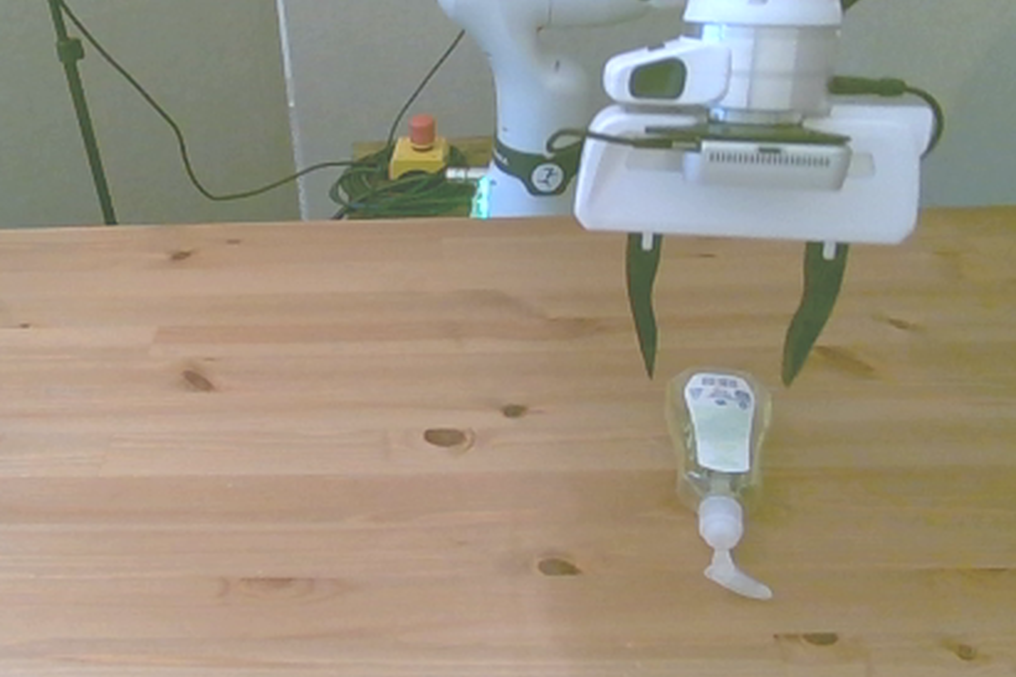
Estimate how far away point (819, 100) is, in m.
0.545
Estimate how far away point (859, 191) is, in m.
0.568
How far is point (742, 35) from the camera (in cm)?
53.0
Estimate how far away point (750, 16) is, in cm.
52.6
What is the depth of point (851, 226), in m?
0.574
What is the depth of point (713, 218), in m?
0.586
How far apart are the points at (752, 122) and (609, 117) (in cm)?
8.0
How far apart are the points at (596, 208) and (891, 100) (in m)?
0.177
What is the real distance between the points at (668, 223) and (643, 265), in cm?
3.2
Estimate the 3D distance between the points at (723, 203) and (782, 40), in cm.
10.1
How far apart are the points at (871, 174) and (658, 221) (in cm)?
12.2
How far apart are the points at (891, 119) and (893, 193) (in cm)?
4.3
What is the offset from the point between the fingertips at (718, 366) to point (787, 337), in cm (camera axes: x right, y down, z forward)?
3.9, -2.0, -1.5
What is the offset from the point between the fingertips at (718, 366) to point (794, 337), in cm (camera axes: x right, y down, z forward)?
3.9, -2.0, -2.5
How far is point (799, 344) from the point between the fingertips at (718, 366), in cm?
5.2
